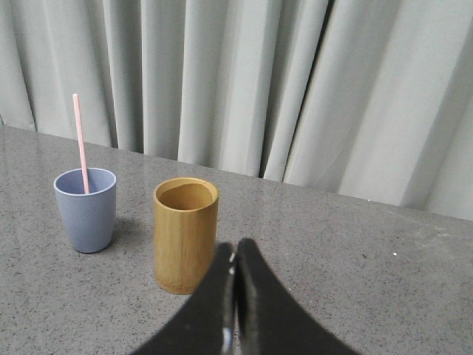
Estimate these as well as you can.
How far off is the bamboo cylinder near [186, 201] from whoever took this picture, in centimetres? Approximately 49.0 cm.
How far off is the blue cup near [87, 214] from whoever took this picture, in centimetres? Approximately 47.9 cm.
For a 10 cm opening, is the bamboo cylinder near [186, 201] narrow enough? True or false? True
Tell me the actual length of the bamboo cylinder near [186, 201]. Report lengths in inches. 5.9 in end to end.
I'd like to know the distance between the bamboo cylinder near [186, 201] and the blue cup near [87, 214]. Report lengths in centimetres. Approximately 12.9 cm.
